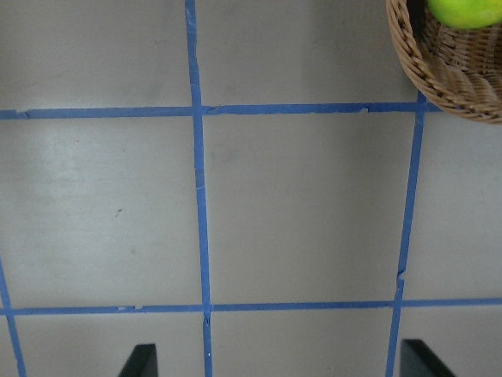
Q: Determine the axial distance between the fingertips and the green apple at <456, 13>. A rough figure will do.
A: 20 cm
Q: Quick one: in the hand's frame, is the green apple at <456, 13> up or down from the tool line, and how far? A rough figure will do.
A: 20 cm up
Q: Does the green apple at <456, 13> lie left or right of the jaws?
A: right
